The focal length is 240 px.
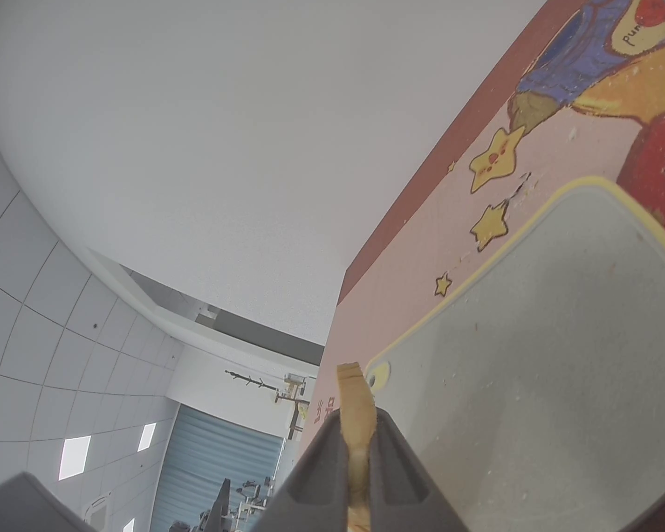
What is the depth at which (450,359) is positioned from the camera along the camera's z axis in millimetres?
129

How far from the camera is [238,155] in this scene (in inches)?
17.44

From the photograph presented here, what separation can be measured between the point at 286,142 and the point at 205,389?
15.908 ft

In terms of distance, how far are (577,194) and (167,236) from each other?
99.4 centimetres

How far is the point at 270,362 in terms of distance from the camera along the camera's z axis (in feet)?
8.77

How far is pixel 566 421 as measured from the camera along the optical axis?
49 mm

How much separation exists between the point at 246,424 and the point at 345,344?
4.66 m

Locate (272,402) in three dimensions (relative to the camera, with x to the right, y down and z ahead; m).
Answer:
(-1.141, 2.446, 3.967)

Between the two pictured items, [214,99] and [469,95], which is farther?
[214,99]

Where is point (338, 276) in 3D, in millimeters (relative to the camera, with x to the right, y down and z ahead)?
(16, 31, 705)

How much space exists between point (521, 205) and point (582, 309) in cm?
8.2

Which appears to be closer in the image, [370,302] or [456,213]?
[456,213]

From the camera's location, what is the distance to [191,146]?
1.463ft

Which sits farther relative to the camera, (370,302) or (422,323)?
(370,302)

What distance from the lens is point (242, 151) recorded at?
17.10 inches

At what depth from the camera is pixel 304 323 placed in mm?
1133

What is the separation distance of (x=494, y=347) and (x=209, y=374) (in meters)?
4.99

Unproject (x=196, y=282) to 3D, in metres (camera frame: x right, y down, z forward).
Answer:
(-0.645, 0.068, 1.082)

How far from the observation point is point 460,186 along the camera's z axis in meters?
0.21

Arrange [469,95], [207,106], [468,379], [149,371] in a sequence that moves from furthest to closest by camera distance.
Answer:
[149,371]
[207,106]
[469,95]
[468,379]

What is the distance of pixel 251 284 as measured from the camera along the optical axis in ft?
3.00

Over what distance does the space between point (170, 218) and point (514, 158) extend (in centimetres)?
83.6

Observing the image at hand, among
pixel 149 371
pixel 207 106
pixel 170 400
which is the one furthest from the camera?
pixel 170 400
